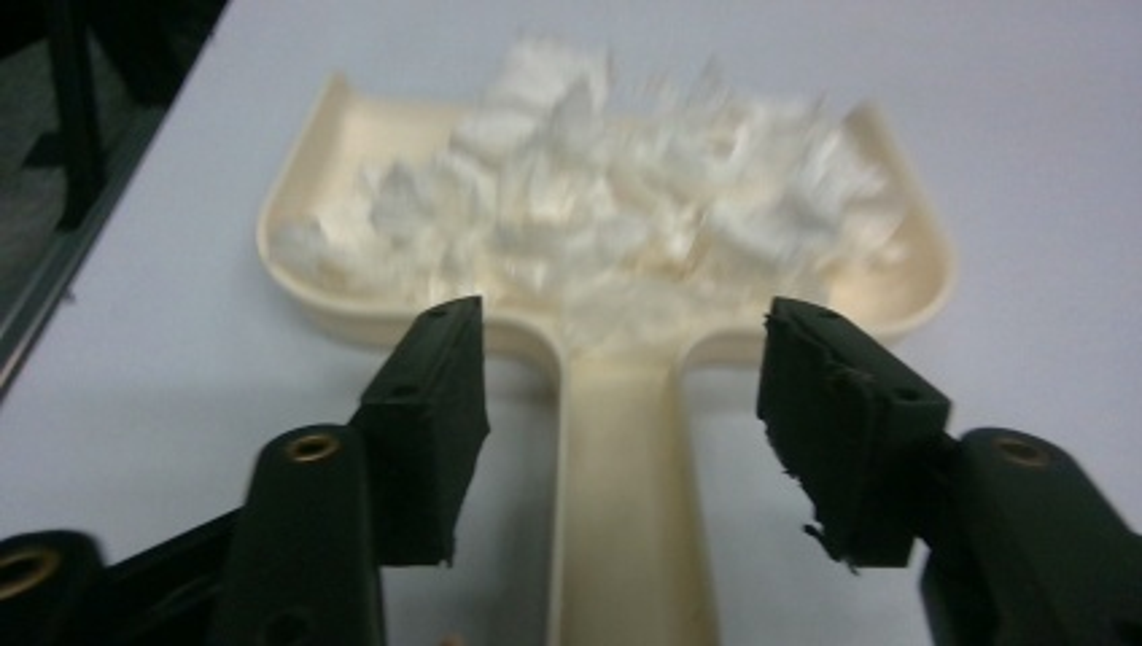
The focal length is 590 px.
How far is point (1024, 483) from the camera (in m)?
0.06
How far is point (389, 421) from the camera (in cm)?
7.1
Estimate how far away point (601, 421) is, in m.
0.14
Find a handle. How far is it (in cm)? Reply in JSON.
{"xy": [631, 580], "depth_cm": 11.5}
